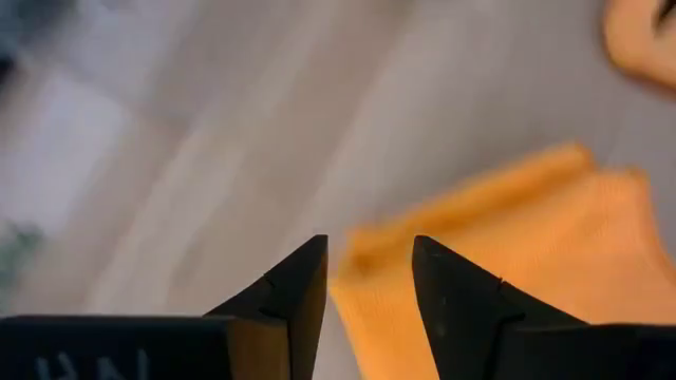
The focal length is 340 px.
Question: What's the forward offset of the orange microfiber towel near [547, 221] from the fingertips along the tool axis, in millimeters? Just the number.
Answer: 62

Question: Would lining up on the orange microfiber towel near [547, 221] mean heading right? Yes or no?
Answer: yes

